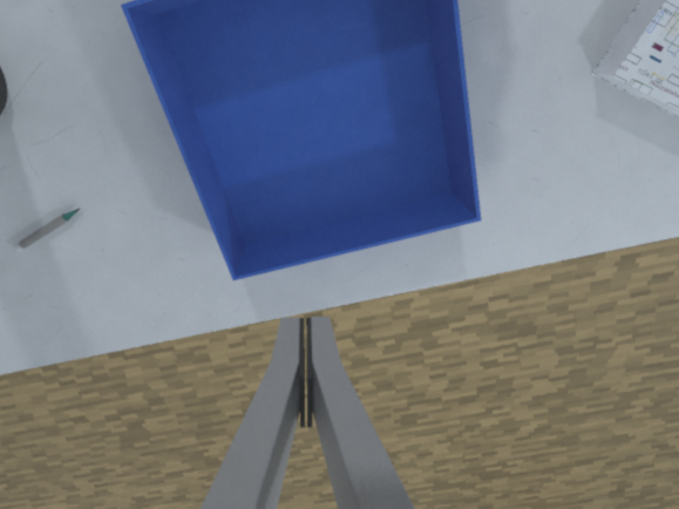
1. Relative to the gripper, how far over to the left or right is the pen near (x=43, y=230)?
284 mm to the left.
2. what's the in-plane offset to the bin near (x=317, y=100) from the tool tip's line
13 mm to the right / 30 mm up.
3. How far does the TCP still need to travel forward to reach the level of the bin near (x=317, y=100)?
307 mm.
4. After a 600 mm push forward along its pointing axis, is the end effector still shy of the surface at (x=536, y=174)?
No.
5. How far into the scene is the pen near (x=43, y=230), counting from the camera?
447 mm.
